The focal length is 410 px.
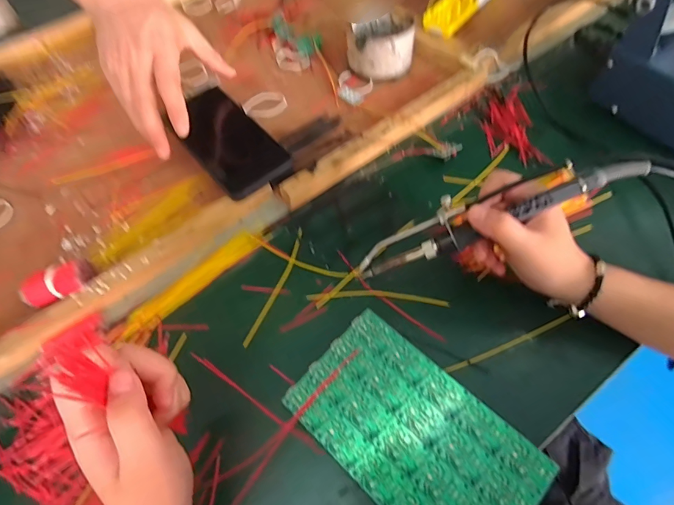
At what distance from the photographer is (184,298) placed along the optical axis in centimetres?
38.2

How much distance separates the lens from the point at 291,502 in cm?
29.7

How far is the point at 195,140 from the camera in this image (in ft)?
1.662

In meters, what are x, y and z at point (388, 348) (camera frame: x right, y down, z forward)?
(0.042, 0.078, 0.333)

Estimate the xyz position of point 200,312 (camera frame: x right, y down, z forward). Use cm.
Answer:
(-12.6, 5.5, 37.5)

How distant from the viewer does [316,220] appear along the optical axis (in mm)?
417

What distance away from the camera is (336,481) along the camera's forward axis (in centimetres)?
30.3

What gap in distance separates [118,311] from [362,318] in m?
0.227

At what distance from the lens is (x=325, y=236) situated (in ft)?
1.338

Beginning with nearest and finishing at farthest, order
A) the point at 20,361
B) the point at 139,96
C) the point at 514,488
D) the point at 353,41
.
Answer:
the point at 514,488, the point at 20,361, the point at 139,96, the point at 353,41

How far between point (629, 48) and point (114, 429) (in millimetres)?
545

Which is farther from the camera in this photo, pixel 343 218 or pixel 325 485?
pixel 343 218

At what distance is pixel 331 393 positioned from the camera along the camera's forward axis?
31.8 cm

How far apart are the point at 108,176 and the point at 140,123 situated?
90 millimetres

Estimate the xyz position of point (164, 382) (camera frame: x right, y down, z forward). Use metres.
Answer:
(-0.101, 0.076, 0.237)

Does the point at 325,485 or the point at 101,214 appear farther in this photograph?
the point at 101,214

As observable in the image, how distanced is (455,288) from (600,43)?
0.327 meters

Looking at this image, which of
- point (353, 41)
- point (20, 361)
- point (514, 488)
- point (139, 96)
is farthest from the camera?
point (353, 41)

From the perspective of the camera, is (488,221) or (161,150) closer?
(488,221)

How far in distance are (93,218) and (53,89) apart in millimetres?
249

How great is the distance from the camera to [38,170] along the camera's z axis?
473mm

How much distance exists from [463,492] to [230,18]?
67.1cm

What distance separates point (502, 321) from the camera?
1.193 feet
